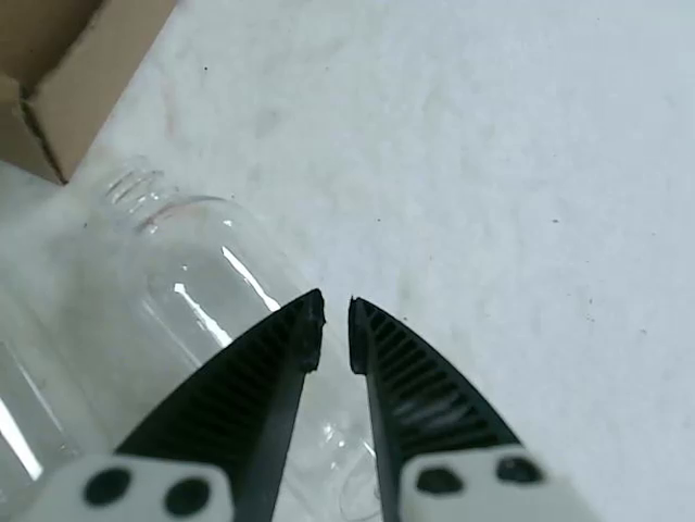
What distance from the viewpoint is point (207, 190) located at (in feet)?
0.542

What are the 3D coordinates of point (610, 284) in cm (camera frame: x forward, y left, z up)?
(22.2, -11.4, -1.0)

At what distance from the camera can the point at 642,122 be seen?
245 millimetres

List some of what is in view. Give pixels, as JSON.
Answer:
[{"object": "box", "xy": [48, 75]}]

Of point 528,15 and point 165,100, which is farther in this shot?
point 528,15

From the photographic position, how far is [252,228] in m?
0.169

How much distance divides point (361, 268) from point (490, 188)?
7.0 cm

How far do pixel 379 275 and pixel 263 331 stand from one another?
7.1 cm

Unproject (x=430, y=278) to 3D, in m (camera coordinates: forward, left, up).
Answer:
(0.190, -0.028, -0.007)

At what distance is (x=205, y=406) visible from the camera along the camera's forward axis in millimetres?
95

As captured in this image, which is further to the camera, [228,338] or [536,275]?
[536,275]

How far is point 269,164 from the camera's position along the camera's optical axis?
0.573 ft

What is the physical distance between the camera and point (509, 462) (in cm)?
8.0

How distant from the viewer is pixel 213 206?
16.6cm

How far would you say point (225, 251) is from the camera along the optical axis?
16.3 cm

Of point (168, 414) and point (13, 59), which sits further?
point (13, 59)

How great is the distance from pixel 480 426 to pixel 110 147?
14.0 cm

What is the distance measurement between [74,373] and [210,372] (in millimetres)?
65
